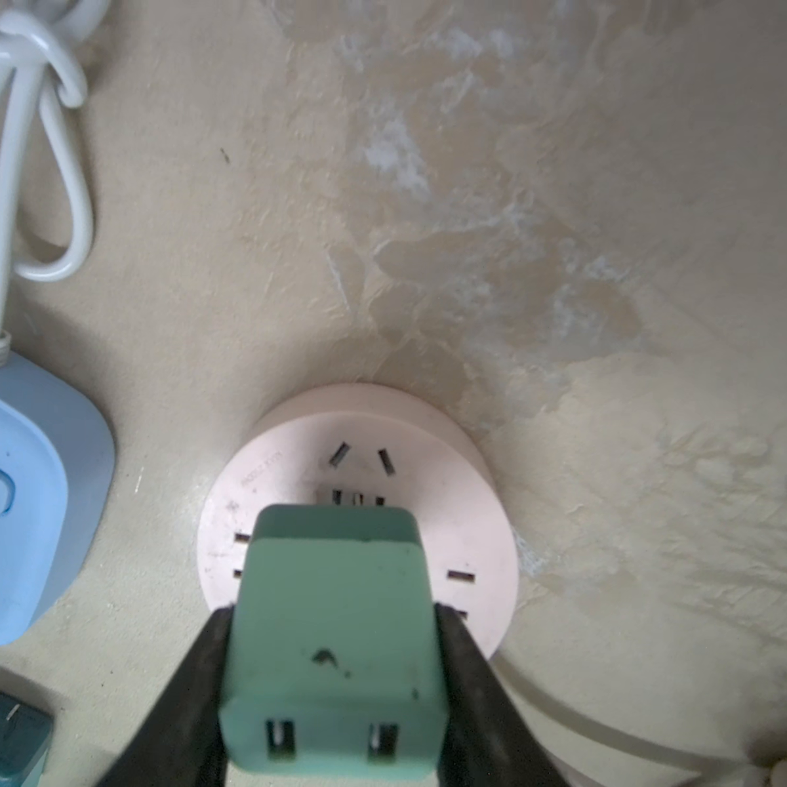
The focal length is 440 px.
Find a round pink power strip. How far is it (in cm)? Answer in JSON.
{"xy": [357, 444], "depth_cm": 13.6}
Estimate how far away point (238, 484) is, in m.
0.147
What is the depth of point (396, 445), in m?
0.134
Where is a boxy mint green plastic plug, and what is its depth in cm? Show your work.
Pixel: (335, 690)
Endpoints: (230, 636), (439, 645)
Size in pixels = sqrt((439 - 230)^2 + (645 - 636)^2) = 209 px
True size: about 3.9 cm
Depth = focal length * true size / size in pixels = 440 * 3.9 / 209 = 8.2 cm
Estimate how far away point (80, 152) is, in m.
0.145
